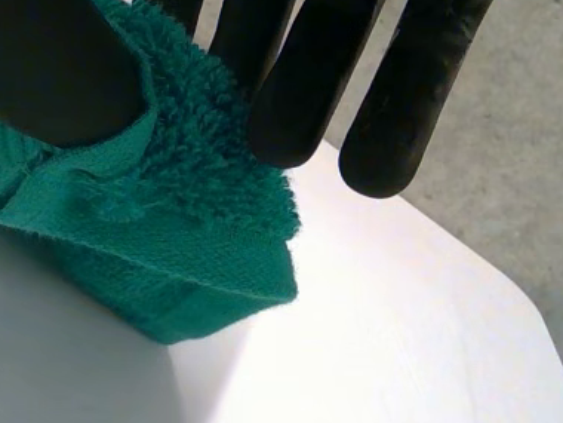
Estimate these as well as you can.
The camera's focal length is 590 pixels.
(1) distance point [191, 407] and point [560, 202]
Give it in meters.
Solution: 0.552
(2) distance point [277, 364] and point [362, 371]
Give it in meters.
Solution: 0.066
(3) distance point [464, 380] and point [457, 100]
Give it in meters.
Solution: 0.337
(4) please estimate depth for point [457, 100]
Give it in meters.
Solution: 0.645
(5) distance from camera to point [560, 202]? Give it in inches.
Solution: 26.1
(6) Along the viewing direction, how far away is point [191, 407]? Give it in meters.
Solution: 0.227
